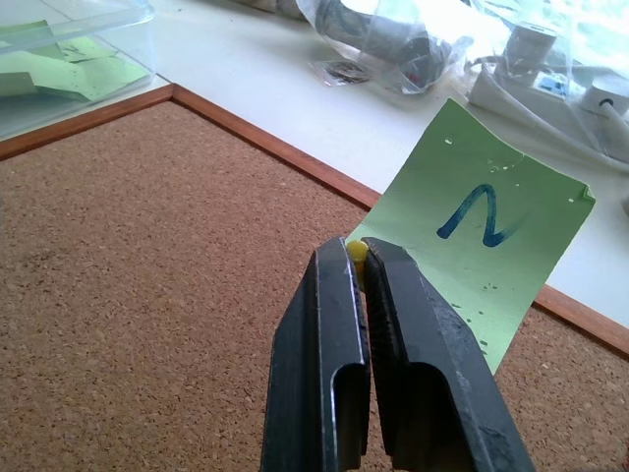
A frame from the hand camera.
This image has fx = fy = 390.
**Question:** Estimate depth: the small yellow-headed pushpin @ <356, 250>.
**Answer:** 9.2 centimeters.

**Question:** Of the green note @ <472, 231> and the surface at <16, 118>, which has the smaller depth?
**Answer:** The green note @ <472, 231>.

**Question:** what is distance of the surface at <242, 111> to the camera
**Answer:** 31.9 centimeters.

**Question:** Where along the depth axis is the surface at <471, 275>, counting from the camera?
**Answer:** 13.6 centimeters.

